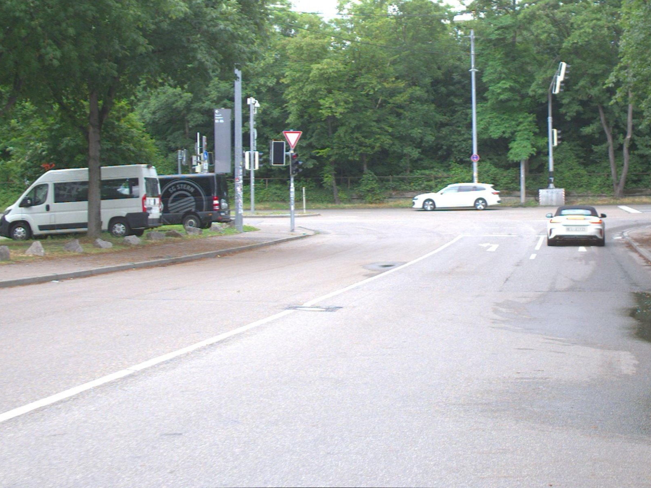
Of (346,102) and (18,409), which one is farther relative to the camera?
(346,102)

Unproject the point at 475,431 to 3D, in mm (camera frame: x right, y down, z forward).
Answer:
(1059, 1312, 9831)

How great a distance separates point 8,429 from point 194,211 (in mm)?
46642

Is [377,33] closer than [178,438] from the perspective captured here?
No

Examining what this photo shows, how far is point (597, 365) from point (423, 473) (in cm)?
598

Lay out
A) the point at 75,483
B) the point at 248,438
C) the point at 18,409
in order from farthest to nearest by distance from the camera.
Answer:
1. the point at 18,409
2. the point at 248,438
3. the point at 75,483

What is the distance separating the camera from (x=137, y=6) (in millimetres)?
33708

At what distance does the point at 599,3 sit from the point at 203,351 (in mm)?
68652

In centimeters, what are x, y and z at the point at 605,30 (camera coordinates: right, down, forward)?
(1510, -1146, 7530)

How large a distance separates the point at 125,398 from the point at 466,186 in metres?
67.0

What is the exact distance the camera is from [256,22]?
40606 mm

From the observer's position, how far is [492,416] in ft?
34.5

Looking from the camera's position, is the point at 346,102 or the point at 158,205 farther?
the point at 346,102

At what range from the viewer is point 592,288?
2564cm

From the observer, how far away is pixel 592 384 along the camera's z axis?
12488 millimetres

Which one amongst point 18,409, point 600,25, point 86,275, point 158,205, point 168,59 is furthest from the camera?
point 600,25

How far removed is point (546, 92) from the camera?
79.0m

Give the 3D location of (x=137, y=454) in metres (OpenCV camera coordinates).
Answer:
(-1.16, 1.29, 8.58)

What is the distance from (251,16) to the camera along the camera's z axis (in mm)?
40873

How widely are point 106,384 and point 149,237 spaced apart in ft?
101

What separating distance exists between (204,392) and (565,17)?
68.3 metres

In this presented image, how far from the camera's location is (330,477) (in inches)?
319

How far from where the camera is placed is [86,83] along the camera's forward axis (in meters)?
37.4
